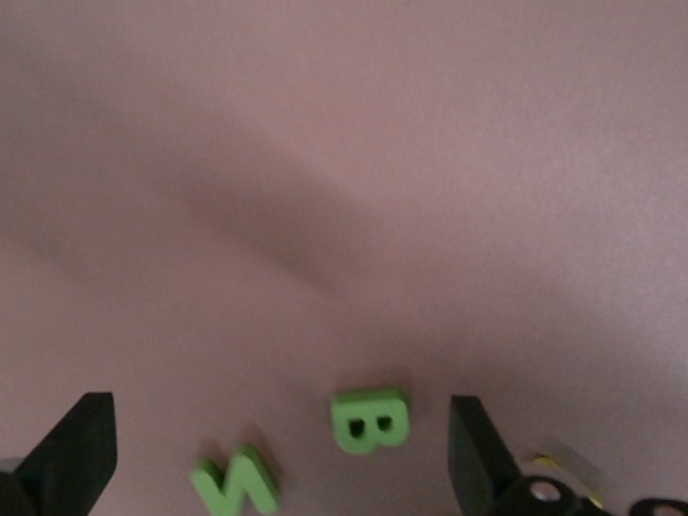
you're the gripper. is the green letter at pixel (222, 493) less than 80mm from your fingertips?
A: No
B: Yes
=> A: No
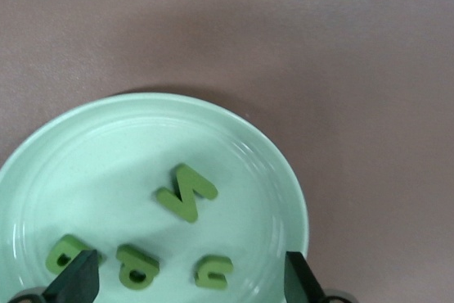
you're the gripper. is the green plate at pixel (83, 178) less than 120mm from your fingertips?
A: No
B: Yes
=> B: Yes
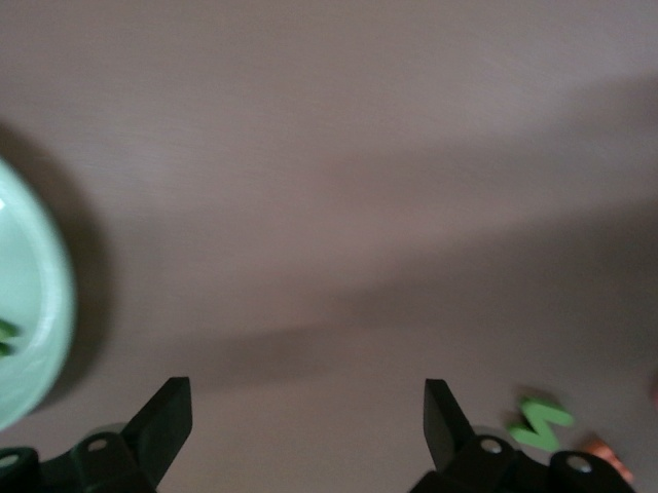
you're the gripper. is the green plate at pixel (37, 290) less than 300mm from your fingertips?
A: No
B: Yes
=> B: Yes
